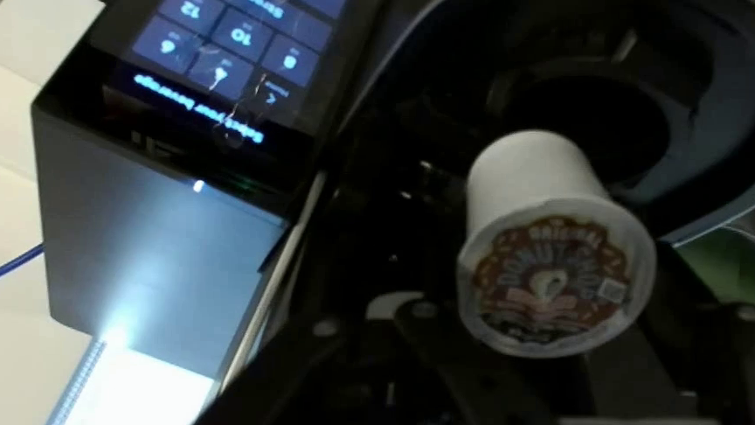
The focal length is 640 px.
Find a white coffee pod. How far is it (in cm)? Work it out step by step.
Pixel: (557, 257)
Endpoints: (468, 236), (655, 258)
Size in pixels = √((655 - 468)² + (258 - 236)²) = 188 px
Actual size ≈ 4.3 cm
Depth = focal length × actual size / size in pixels = 640 × 4.3 / 188 = 14.6 cm
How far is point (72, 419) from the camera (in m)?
0.714
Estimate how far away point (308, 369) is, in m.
0.104
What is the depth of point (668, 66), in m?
0.163
